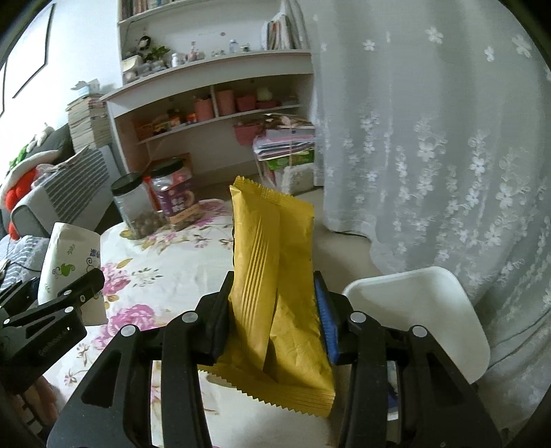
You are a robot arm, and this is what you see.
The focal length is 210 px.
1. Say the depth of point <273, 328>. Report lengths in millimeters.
85
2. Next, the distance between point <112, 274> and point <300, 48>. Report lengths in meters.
1.275
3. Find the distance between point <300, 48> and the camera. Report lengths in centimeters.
84.4
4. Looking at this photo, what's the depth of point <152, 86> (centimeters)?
64.4
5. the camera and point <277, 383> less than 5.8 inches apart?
Yes.
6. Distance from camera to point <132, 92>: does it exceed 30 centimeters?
Yes.
